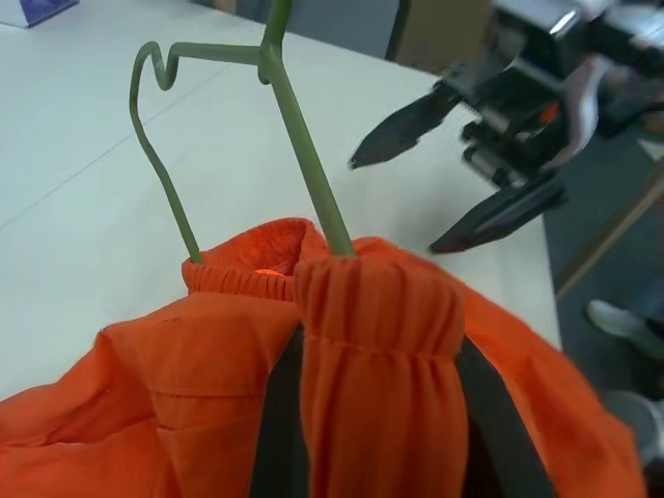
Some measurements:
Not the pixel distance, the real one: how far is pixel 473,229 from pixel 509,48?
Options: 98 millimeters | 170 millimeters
98 millimeters
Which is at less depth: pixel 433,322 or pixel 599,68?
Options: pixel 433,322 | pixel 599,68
pixel 433,322
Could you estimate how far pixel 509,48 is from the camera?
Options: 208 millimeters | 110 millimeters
208 millimeters
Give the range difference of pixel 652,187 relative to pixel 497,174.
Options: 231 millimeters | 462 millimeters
462 millimeters
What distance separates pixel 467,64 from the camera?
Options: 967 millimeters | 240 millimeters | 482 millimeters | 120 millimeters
240 millimeters
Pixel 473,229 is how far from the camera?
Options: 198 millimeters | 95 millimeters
198 millimeters
